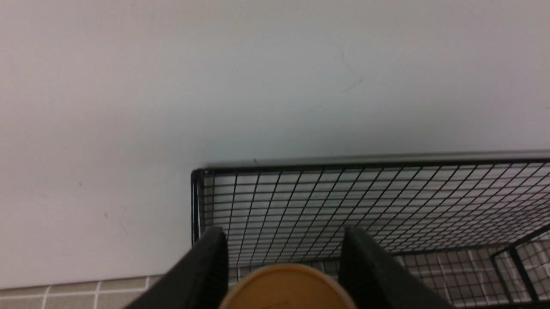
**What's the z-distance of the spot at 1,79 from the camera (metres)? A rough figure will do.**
0.15 metres

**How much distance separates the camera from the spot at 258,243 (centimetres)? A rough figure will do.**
36 centimetres

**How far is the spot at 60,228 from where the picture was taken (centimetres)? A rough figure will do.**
28 centimetres

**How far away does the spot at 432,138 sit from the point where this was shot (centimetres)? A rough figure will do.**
24 centimetres

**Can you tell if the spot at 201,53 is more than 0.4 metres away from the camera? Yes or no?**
No

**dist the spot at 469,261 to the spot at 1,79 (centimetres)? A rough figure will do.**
49 centimetres

